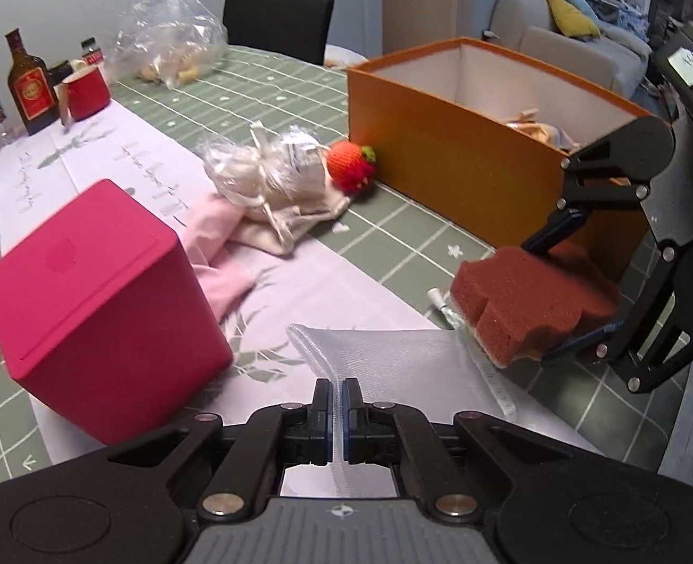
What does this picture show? It shows a cluttered table seen from a gripper, with another gripper on the right holding a reddish-brown sponge-like block.
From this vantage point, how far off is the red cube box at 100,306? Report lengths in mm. 164 mm
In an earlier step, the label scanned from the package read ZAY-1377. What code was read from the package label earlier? The code read from the label was ZAY-1377.
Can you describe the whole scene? A table with a green and white patterned cover holds a bright pink box, a pink cloth, clear plastic bags and an open orange box. Black gripper jaws are at the bottom of the view, and a second black gripper reaches in from the right. A dark chair and a grey sofa with a yellow cushion are in the background.
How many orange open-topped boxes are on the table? There is one orange open-topped box.
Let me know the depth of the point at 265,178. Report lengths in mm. 332 mm
